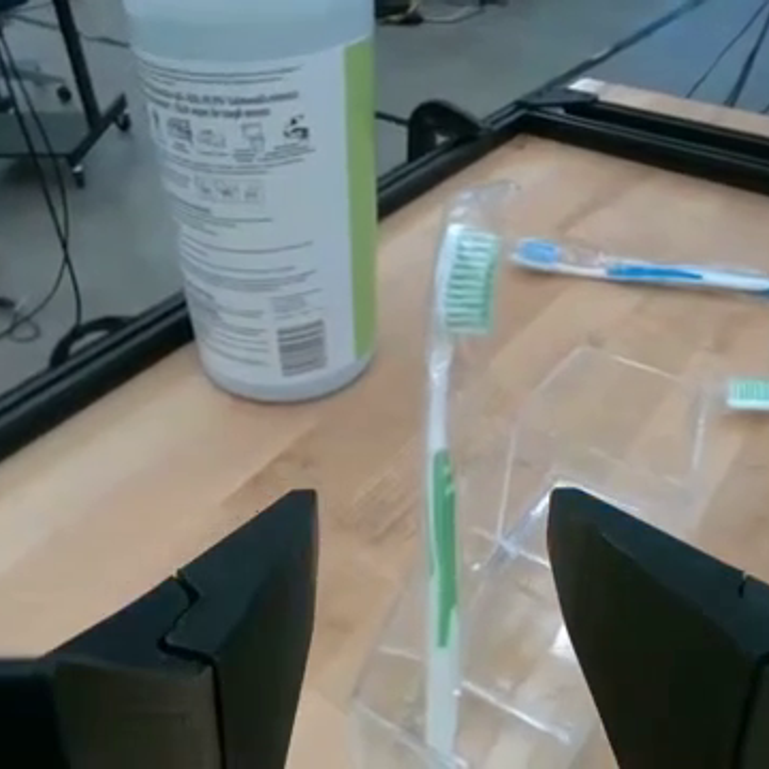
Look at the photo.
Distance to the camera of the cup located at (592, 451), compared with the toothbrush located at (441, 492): farther.
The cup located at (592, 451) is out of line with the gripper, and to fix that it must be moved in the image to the left.
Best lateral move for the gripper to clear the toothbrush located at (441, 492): left.
